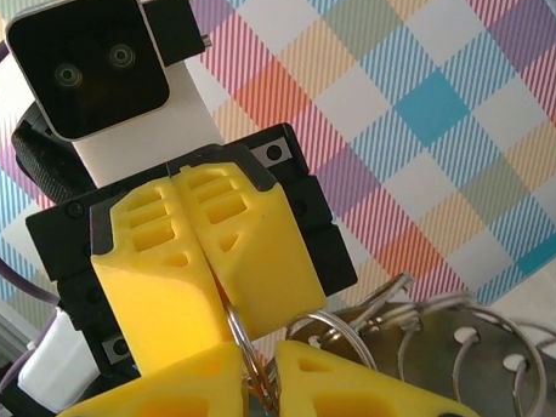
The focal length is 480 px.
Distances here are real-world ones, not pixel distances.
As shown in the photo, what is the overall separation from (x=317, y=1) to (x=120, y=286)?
65.8 cm

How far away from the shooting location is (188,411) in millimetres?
73

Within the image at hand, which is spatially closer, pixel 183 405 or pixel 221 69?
pixel 183 405

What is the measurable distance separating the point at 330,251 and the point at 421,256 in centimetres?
67.0

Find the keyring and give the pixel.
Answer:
(250, 353)

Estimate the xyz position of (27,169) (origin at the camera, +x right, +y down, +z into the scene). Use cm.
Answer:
(-13.1, -2.1, 24.2)

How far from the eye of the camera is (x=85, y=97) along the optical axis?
0.16 metres

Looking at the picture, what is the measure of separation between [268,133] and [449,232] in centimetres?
68.1

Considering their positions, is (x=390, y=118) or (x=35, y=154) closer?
(x=35, y=154)

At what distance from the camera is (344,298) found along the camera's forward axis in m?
0.83

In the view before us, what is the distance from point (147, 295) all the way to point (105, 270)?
14 mm

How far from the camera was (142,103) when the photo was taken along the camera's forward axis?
169 mm

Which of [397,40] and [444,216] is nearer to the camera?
[397,40]

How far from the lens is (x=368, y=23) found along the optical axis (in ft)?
2.27

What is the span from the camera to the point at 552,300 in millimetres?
702

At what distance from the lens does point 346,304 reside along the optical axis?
2.732 feet

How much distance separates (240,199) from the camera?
0.13 m

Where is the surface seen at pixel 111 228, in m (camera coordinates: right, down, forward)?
(-0.046, 0.005, 0.130)
